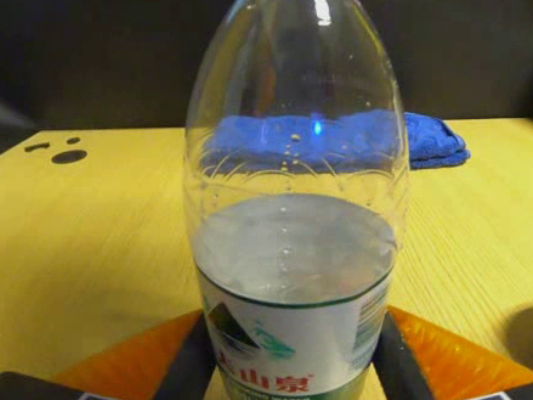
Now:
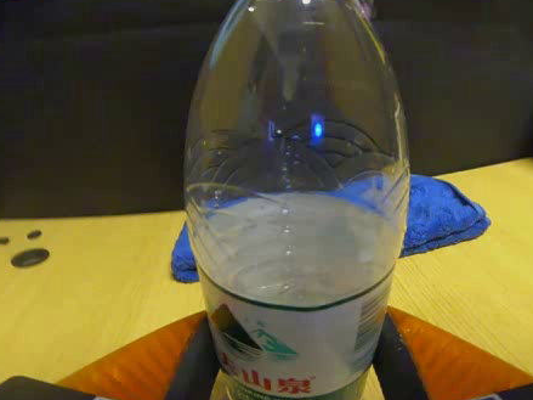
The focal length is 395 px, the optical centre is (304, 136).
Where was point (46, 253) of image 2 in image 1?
[84, 153]
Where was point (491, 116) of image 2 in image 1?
[487, 73]
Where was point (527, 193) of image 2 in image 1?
[517, 146]
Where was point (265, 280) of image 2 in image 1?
moved
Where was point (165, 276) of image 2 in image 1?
[187, 170]
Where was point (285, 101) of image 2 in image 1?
moved
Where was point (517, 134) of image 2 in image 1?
[514, 94]
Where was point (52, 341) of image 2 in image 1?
[82, 213]
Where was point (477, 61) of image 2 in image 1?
[477, 21]
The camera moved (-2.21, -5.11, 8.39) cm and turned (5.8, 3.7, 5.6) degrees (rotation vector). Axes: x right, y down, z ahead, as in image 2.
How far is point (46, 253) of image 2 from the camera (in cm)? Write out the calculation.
Same point in image 1: (84, 153)
Lens distortion: too large to triangulate
Depth by eye ~ 38.1 cm
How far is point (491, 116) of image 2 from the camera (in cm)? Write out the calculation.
Same point in image 1: (487, 73)
Lens distortion: too large to triangulate
Depth by eye ~ 52.6 cm
